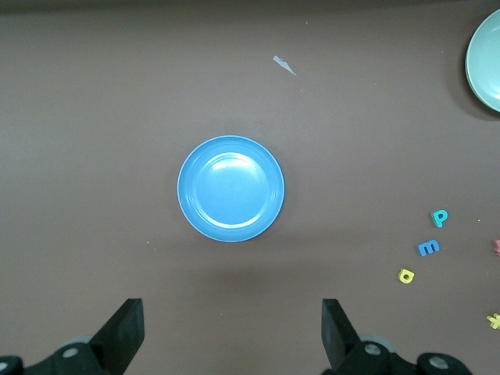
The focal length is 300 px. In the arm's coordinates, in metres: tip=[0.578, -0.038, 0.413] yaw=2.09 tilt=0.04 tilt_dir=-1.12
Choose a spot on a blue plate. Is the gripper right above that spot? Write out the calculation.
Blue plate: at (232, 188)
Where the gripper would land: (255, 205)
Offset right in the picture ~ -0.043 m
Offset up in the picture ~ 0.032 m
Picture right, in the arm's axes = (cos(yaw), sin(yaw)) = (cos(2.09), sin(2.09)) = (-0.496, 0.868)
Picture up, in the arm's axes = (-sin(yaw), cos(yaw)) = (-0.868, -0.496)
Move = offset right * picture right + offset up * picture up = -0.043 * (-0.496, 0.868) + 0.032 * (-0.868, -0.496) = (-0.006, -0.053) m
Goal = tip + move = (0.578, -0.038) + (-0.006, -0.053) = (0.572, -0.091) m
Distance to move = sqrt((-0.006)**2 + (-0.053)**2) = 0.053 m
Lined up (within 0.02 m)? 0.053 >= 0.02, so no
